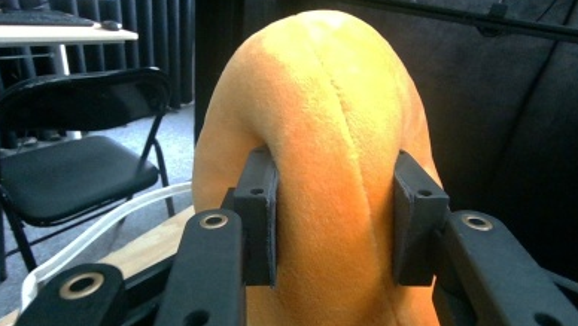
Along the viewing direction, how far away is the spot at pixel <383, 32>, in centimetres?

122.5

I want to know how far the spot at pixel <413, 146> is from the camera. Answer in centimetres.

11.3

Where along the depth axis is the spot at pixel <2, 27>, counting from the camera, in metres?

1.178

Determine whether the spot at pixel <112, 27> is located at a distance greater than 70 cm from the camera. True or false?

true

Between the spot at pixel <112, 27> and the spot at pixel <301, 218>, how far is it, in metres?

1.674

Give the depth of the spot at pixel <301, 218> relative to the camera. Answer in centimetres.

8.3

